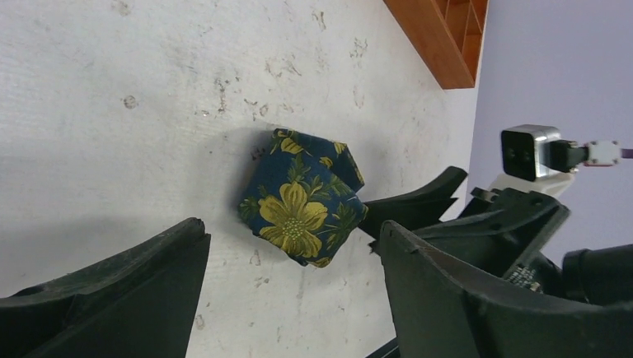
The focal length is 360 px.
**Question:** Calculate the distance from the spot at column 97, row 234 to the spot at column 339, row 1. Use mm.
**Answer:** 279

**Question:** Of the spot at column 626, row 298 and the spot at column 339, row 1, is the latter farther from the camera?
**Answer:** yes

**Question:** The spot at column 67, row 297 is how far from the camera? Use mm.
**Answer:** 64

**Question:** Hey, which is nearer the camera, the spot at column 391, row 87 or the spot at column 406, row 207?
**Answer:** spot at column 406, row 207

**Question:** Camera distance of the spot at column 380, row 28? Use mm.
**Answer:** 397

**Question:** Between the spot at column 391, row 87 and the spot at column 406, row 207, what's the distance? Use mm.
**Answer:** 179

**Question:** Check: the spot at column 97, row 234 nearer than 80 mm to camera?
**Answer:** no

